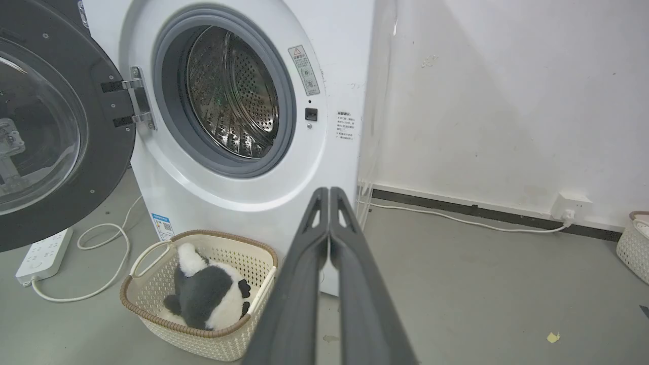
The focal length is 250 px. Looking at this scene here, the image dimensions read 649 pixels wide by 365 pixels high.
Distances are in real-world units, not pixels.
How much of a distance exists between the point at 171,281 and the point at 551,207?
4.092ft

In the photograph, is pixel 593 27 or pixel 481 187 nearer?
pixel 593 27

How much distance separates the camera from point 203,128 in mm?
633

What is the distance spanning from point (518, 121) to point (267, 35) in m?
0.816

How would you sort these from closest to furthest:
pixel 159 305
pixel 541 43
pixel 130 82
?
pixel 130 82
pixel 159 305
pixel 541 43

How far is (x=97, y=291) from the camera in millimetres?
649

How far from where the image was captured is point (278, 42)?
40.8 centimetres

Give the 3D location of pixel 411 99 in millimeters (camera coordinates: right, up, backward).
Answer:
(304, 278, -856)

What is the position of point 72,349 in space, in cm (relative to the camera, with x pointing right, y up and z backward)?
(-56.0, -38.0, -51.8)

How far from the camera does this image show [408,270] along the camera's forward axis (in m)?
0.750

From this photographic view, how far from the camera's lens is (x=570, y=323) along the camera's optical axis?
59.4cm

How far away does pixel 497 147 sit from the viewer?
0.841 metres

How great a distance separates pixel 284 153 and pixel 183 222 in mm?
403

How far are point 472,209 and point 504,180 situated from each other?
15.5 centimetres

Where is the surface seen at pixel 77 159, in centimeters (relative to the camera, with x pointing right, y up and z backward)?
(-48.6, 4.0, -47.6)

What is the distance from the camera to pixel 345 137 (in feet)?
1.391

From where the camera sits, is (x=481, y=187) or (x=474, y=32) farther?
(x=481, y=187)

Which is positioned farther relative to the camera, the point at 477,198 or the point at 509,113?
the point at 477,198

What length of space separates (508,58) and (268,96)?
2.458 ft

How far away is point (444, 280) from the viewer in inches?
28.30

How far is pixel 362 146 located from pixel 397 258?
503mm

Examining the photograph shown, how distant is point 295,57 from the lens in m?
0.409

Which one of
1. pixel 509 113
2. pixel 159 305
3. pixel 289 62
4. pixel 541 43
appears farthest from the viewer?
pixel 509 113
